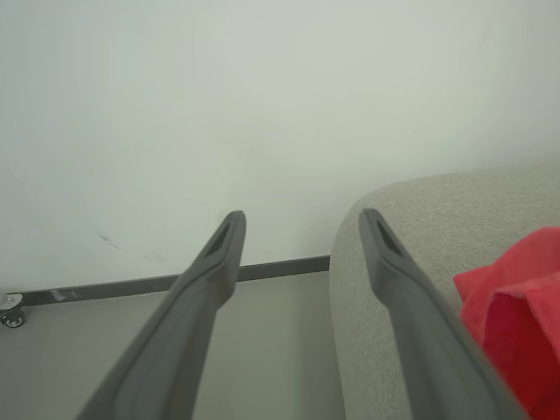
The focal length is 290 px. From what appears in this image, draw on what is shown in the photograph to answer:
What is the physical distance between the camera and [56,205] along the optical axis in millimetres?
581

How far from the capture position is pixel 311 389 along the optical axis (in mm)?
469

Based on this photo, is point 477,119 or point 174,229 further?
point 174,229

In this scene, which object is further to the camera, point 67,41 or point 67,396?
point 67,396

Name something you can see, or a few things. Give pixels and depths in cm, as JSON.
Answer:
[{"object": "pale wall", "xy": [263, 87], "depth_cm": 46.1}]

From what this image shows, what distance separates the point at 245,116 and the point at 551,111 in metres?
0.526

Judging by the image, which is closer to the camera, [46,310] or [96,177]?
[96,177]

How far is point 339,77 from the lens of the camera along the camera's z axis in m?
0.453

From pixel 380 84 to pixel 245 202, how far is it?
31.8 cm

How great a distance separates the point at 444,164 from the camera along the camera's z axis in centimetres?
53.5

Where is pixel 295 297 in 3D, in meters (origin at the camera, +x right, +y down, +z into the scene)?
(0.035, 0.191, 0.632)

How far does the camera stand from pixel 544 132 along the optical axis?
496 mm

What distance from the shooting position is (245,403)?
46.7 centimetres

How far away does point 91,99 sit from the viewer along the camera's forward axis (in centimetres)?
47.3

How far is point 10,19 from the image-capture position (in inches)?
16.11

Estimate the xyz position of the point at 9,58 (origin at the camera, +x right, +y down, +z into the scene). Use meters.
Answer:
(-0.418, -0.235, 0.438)

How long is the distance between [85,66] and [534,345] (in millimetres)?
589

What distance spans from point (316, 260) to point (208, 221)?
255 mm
